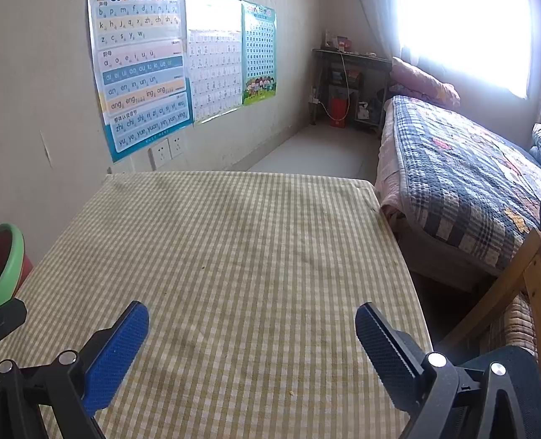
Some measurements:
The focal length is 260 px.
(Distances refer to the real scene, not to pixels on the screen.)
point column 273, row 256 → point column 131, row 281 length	17.9cm
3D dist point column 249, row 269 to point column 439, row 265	37.4cm
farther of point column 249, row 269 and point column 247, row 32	point column 247, row 32
